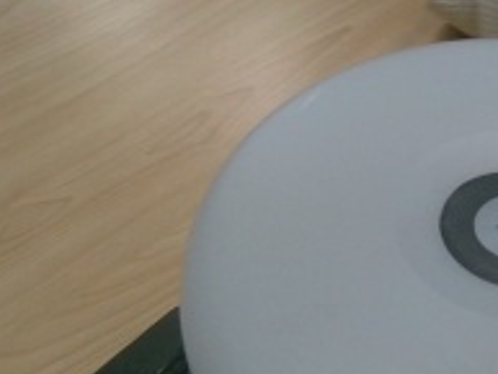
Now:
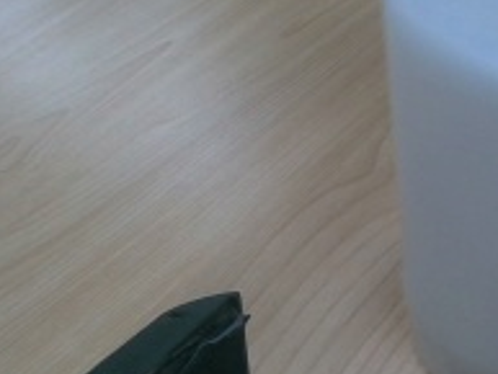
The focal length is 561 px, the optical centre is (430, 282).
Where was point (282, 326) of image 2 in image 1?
hidden
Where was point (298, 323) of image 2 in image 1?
out of view
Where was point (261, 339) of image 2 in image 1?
hidden
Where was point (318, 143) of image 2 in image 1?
out of view
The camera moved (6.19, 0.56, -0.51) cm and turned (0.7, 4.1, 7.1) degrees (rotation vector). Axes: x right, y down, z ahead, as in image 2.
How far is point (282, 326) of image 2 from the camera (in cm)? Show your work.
In image 1: hidden, so can't triangulate
Depth by eye ≈ 20.1 cm
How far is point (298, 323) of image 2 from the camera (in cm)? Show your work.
In image 1: out of view, so can't triangulate
Depth by eye ≈ 20.2 cm
